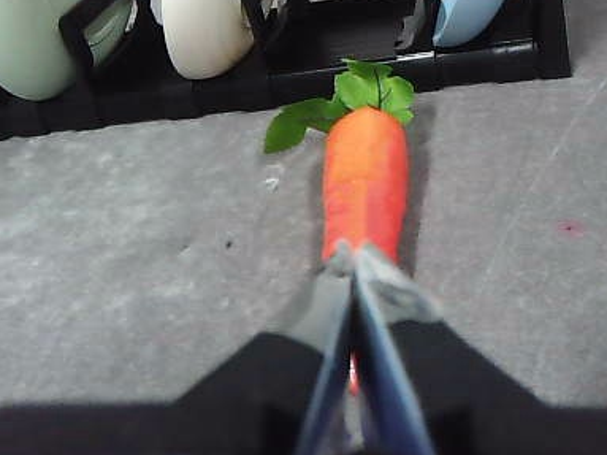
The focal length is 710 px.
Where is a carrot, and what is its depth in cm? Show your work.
Pixel: (365, 178)
Edges: (324, 182), (406, 185)
Size in pixels = √((406 - 324)² + (185 - 182)²) = 82 px
Physical size ≈ 3.7 cm
Distance = focal length · physical size / size in pixels = 710 · 3.7 / 82 = 32.0 cm
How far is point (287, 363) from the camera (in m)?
0.088
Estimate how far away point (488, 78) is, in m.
0.408
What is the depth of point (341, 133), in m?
0.338
